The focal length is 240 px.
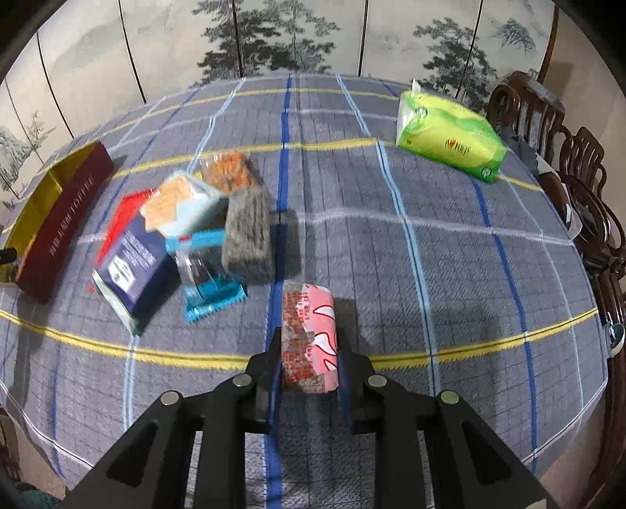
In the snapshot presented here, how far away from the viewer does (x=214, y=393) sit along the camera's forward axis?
69 mm

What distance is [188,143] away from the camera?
9.88 inches

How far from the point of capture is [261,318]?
146mm

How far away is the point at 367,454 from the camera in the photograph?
104mm

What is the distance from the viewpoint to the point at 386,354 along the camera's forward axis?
0.134 metres

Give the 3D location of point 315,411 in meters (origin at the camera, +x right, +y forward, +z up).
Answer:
(0.004, 0.119, -0.079)

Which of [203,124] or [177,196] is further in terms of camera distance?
[203,124]

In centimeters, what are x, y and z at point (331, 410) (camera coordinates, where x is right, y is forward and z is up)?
(1.3, 11.9, -7.8)

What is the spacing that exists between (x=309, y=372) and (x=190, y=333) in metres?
0.092

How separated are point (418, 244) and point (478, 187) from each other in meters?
0.140

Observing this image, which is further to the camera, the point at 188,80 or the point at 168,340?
the point at 188,80

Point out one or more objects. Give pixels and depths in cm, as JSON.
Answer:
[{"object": "grey bar", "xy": [249, 235], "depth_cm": 13.5}, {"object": "teal packet", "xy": [207, 274], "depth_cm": 13.6}, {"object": "red packet", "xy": [121, 219], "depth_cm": 17.4}, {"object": "light blue cracker pack", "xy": [184, 208], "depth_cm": 14.8}, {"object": "green tissue pack", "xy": [450, 137], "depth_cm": 20.0}, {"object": "navy bag", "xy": [133, 266], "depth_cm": 13.4}]

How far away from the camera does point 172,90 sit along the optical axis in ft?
2.278

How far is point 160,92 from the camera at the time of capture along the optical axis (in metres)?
0.687

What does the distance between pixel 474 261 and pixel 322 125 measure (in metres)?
0.234

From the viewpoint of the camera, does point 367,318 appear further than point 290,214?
No

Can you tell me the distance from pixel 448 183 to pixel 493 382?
195mm

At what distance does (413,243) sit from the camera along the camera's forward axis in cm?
17.3
